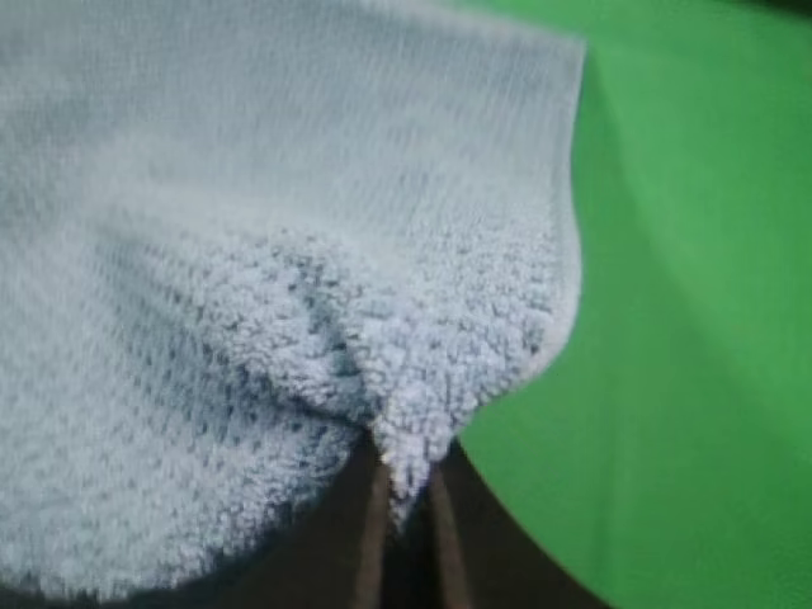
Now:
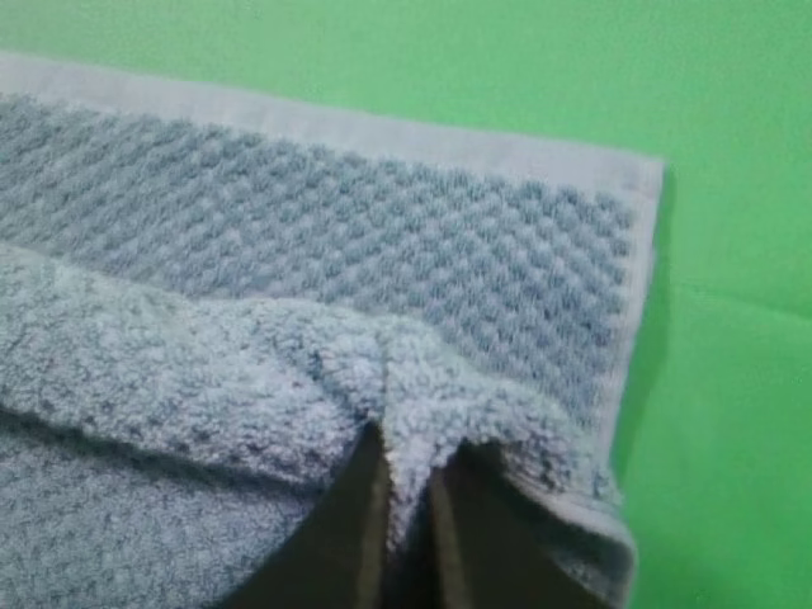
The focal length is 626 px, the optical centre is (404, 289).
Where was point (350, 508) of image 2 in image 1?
on the gripper
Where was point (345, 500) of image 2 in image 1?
on the gripper
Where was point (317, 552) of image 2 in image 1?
on the gripper
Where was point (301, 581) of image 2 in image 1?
on the gripper
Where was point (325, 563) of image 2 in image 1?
on the gripper
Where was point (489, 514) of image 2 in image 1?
on the gripper
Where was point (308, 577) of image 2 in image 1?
on the gripper
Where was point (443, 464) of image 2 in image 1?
on the gripper
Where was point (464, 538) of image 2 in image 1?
on the gripper
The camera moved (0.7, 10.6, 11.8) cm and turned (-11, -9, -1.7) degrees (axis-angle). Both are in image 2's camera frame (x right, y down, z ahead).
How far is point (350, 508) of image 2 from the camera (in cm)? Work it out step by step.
In image 1: it moves with the camera, so can't triangulate
Depth by eye ≈ 8.8 cm
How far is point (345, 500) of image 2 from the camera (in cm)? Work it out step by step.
In image 1: it moves with the camera, so can't triangulate
Depth by eye ≈ 9.0 cm
